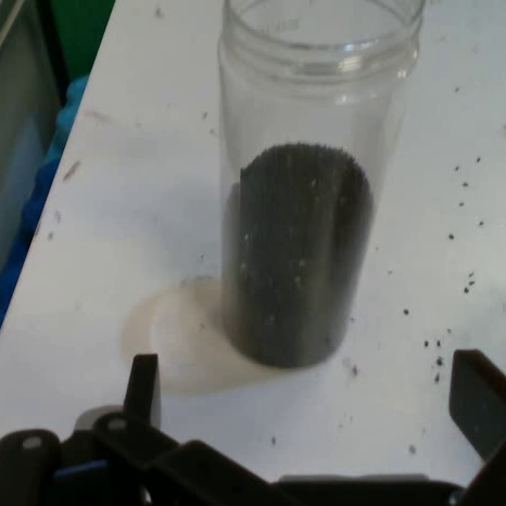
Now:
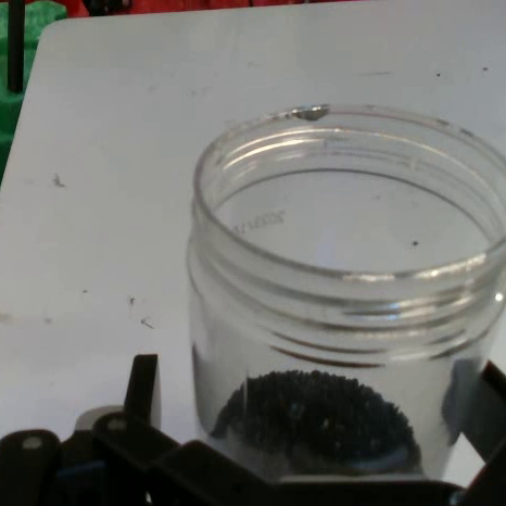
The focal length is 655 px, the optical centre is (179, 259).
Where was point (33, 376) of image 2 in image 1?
[123, 163]
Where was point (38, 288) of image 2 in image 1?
[133, 100]
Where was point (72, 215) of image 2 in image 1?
[166, 44]
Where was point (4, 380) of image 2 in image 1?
[102, 163]
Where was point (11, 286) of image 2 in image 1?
[112, 96]
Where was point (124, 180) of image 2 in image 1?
[214, 18]
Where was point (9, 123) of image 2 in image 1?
out of view
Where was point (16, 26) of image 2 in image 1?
out of view
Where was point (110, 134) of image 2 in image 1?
out of view
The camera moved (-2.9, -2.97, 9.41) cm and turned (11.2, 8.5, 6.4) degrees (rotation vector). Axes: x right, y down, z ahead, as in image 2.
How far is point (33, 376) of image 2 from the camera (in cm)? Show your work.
Same point in image 1: (123, 163)
Lens distortion: small
Corrected for the turn = (123, 163) rotated by (-11.2, -8.5, -6.4) degrees = (21, 303)
Disparity in y = 303 − 376 = -73 px
Pixels from centre = 303 − 259 = 44 px
Depth = (focal length × move down − pixels from centre × move ahead) / disparity = (655 × (-2.97) − 44 × 9.41) / (-73) = (-1945.35 − 414.04) / (-73) = -2359.39 / (-73) = 32.3 cm
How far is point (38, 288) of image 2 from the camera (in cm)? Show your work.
Same point in image 1: (133, 100)
Lens distortion: small
Corrected for the turn = (133, 100) rotated by (-11.2, -8.5, -6.4) degrees = (26, 240)
Disparity in y = 240 − 288 = -48 px
Pixels from centre = 240 − 259 = -19 px
Depth = (focal length × move down − pixels from centre × move ahead) / disparity = (655 × (-2.97) − (-19) × 9.41) / (-48) = (-1945.35 − (-178.79)) / (-48) = -1766.56 / (-48) = 36.8 cm
